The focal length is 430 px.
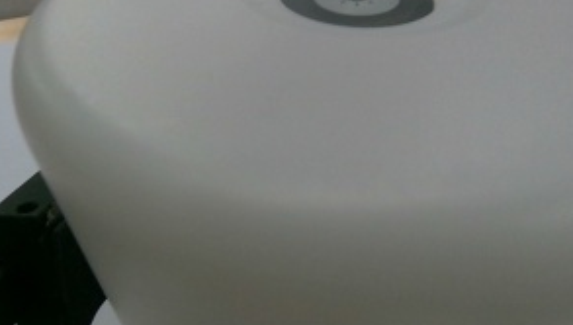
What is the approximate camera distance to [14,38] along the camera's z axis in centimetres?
35.5

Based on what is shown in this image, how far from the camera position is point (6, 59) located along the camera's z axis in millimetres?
314

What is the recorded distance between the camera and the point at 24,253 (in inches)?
2.88

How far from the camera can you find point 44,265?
0.074 m

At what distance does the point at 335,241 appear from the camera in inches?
1.67
